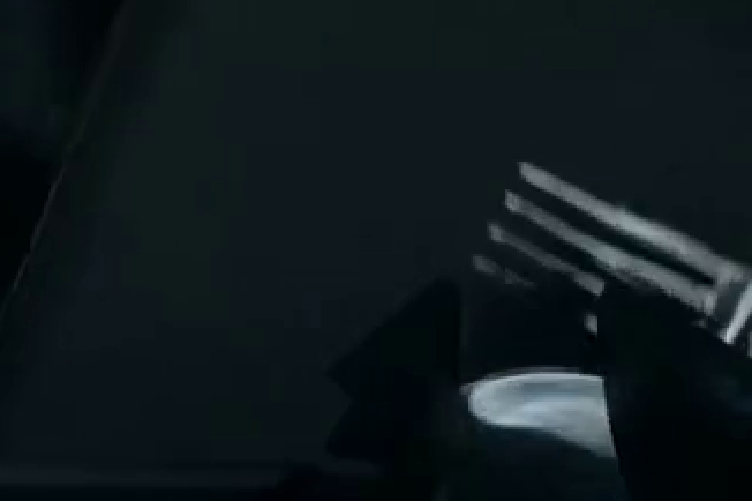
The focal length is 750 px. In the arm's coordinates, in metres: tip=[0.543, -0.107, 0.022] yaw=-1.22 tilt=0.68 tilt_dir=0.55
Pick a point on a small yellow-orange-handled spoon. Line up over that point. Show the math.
Small yellow-orange-handled spoon: at (536, 402)
Where the gripper would land: (548, 334)
Error right in the image ≈ -0.002 m
Error up in the image ≈ -0.010 m
Image right, in the arm's axes = (cos(yaw), sin(yaw)) = (cos(-1.22), sin(-1.22)) = (0.344, -0.939)
Image up, in the arm's axes = (-sin(yaw), cos(yaw)) = (0.939, 0.344)
Move = error right · image right + error up · image up = -0.002 · (0.344, -0.939) + (-0.010) · (0.939, 0.344) = (-0.010, -0.002) m
Goal = tip + move = (0.543, -0.107) + (-0.010, -0.002) = (0.533, -0.109) m
Length of the move = √((-0.010)² + (-0.002)²) = 0.010 m
Lined up before moving (within 0.02 m)? 0.010 < 0.02, so yes
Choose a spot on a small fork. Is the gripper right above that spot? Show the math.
Small fork: at (619, 255)
Where the gripper would land: (548, 334)
Error right in the image ≈ 0.012 m
Error up in the image ≈ 0.013 m
Image right, in the arm's axes = (cos(yaw), sin(yaw)) = (cos(-1.22), sin(-1.22)) = (0.344, -0.939)
Image up, in the arm's axes = (-sin(yaw), cos(yaw)) = (0.939, 0.344)
Move = error right · image right + error up · image up = 0.012 · (0.344, -0.939) + 0.013 · (0.939, 0.344) = (0.016, -0.007) m
Goal = tip + move = (0.543, -0.107) + (0.016, -0.007) = (0.559, -0.114) m
Length of the move = √(0.016² + (-0.007)²) = 0.017 m
Lined up (within 0.02 m)? 0.017 < 0.02, so yes
